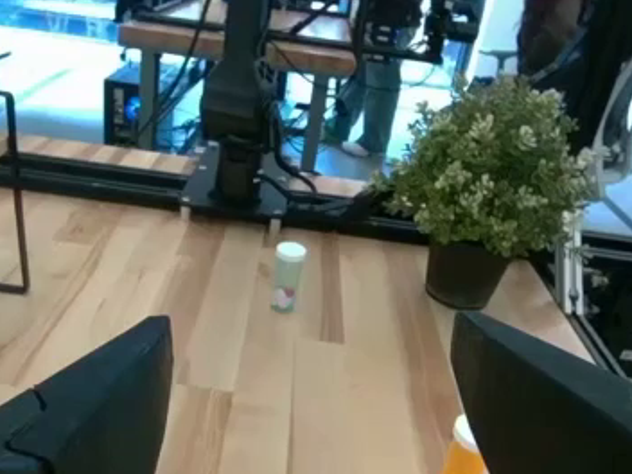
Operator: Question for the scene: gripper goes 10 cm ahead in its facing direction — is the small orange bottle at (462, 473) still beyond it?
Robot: Yes.
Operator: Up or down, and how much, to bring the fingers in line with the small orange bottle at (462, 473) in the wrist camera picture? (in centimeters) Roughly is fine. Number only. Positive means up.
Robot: -20
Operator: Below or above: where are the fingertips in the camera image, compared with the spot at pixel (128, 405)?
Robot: Above.
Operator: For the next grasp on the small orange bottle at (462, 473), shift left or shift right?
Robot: right
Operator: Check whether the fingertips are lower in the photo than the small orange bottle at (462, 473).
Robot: No.
